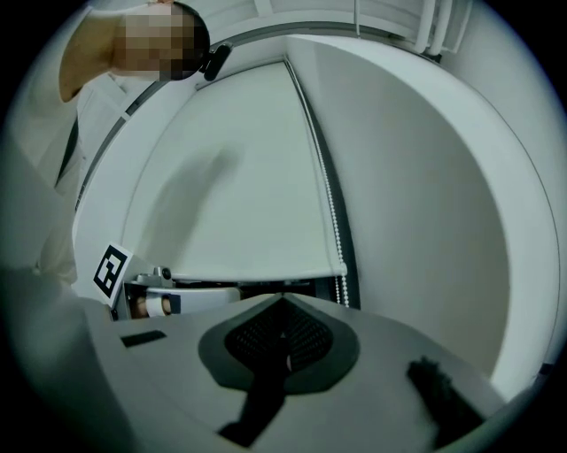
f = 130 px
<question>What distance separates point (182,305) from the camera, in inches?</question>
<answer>4.0 inches from the camera.</answer>
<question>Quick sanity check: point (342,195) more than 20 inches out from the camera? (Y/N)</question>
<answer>N.</answer>
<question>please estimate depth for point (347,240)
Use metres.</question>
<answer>Point (347,240) sits about 0.245 metres away.</answer>
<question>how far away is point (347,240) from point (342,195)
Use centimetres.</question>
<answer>They're about 9.5 centimetres apart.</answer>
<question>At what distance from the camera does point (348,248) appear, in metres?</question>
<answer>0.241 metres, roughly.</answer>
